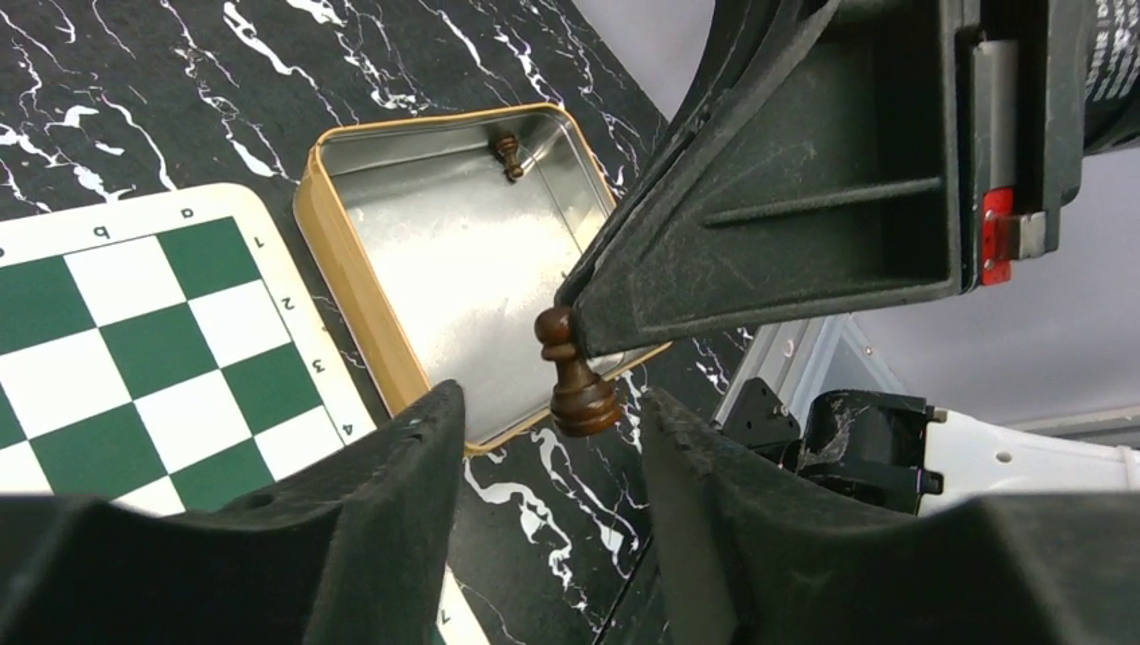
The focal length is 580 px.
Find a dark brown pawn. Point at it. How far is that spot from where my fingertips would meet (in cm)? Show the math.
Where the fingertips would meet: pixel (550, 397), depth ≈ 14.9 cm
Dark brown pawn: pixel (584, 399), depth ≈ 12.1 cm
Ahead = object depth - fingertip depth = 12.1 - 14.9 = -2.8 cm
Right of the fingertips ≈ 0.7 cm
Down from the fingertips ≈ -0.3 cm
Distance = √(ahead² + right² + down²) = √((-2.8)² + 0.7² + (-0.3)²) = 2.9 cm
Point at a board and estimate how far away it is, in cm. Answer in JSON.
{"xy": [179, 395], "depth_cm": 26.7}
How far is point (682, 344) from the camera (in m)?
0.47
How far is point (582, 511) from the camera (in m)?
0.37
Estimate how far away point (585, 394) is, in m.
0.12
